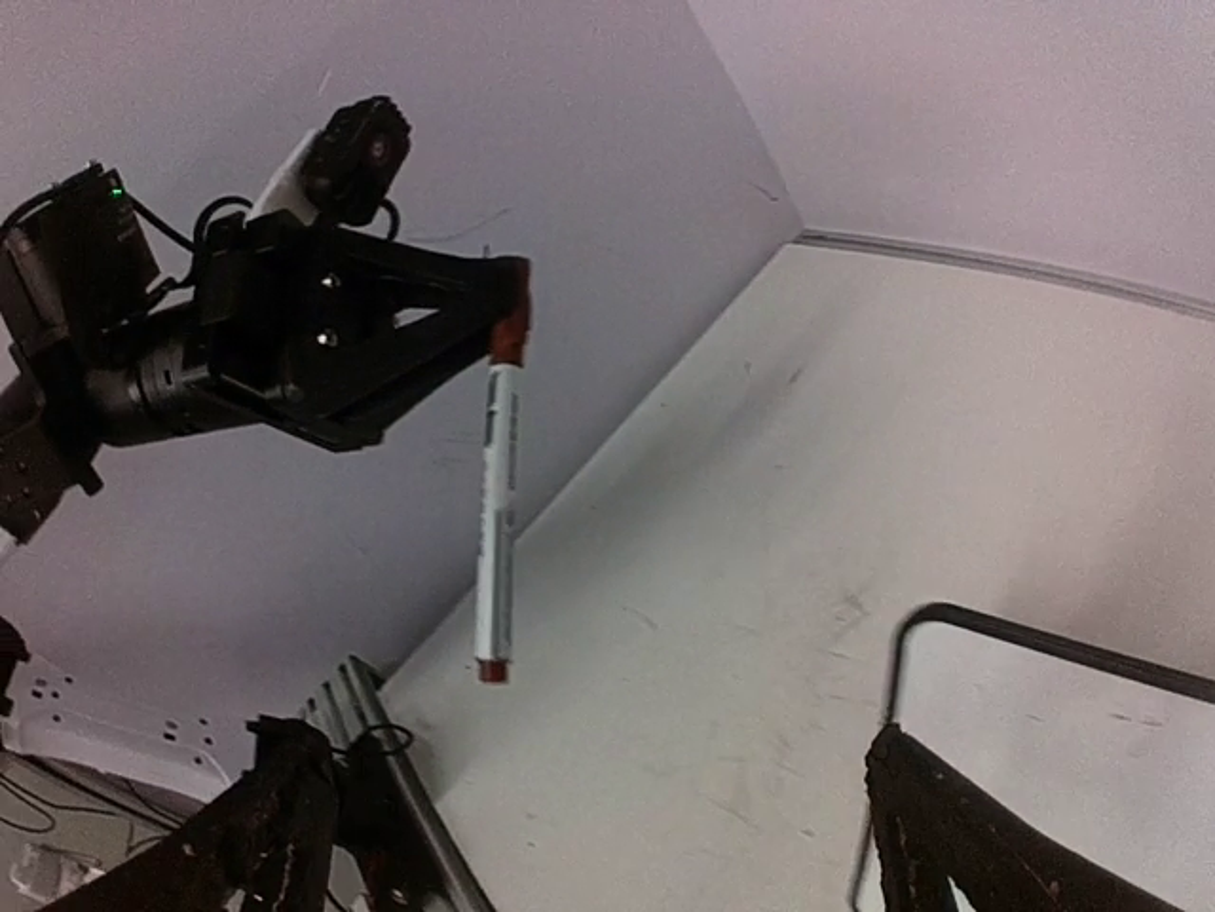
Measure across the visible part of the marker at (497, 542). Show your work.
Physical size ~ 11.7 cm
Edge pixels: (490, 683), (510, 314)
Size in pixels = sqrt((510 - 490)**2 + (683 - 314)**2) = 370 px
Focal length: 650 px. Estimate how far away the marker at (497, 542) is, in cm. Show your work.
Distance from the camera = focal length * physical size / size in pixels = 650 * 11.7 / 370 = 20.6 cm
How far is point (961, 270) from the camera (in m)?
0.561
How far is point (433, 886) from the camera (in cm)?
42.5
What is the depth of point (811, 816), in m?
0.342
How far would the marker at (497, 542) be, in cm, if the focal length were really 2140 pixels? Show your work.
Distance from the camera = focal length * physical size / size in pixels = 2140 * 11.7 / 370 = 67.7 cm
